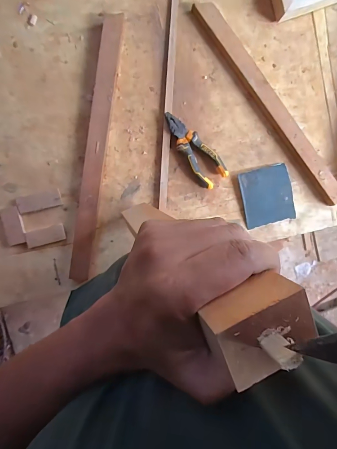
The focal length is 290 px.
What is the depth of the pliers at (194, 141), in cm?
54.0
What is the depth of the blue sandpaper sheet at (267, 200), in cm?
57.0
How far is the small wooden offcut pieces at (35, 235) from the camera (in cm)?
52.0
